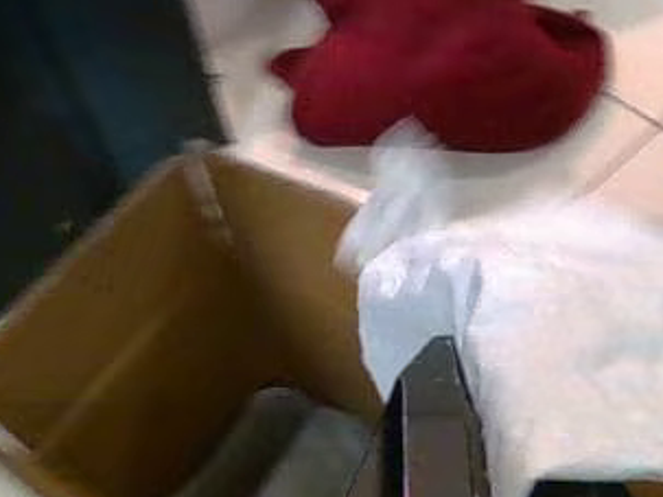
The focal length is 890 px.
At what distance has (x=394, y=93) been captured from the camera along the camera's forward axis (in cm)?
91.4

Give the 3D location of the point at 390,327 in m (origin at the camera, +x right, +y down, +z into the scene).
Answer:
(0.009, 0.011, 0.126)

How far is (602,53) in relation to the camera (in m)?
0.976

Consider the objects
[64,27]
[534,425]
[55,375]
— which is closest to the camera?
[534,425]

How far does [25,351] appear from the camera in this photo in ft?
1.455

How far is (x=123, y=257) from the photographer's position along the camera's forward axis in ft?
1.548

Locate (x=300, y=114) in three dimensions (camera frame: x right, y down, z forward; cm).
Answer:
(-3.2, -14.5, 97.5)

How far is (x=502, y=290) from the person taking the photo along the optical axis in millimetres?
95

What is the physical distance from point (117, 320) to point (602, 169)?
62.0 cm

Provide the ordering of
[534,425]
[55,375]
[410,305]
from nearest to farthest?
[534,425] → [410,305] → [55,375]

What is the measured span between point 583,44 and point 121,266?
0.675 meters

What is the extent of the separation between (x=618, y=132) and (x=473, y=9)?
0.727 feet

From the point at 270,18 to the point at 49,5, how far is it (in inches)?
13.93

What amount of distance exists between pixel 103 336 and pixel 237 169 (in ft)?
0.377

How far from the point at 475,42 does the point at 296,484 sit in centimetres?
50.7

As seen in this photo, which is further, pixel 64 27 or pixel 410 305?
pixel 64 27

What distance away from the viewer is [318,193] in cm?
44.2

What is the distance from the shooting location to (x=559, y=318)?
9.2 centimetres

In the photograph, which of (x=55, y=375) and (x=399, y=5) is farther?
(x=399, y=5)

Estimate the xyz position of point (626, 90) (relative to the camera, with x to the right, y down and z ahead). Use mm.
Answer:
(339, -180, 996)

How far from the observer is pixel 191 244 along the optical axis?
51.1 cm

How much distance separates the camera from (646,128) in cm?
96.1
